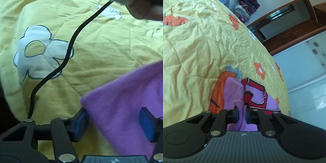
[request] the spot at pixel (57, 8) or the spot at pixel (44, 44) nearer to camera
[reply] The spot at pixel (44, 44).
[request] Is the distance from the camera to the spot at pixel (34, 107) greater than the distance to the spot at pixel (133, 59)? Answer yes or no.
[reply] No.
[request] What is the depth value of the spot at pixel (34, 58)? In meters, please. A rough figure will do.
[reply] About 0.19 m.
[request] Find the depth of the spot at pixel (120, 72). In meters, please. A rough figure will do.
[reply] About 0.21 m.
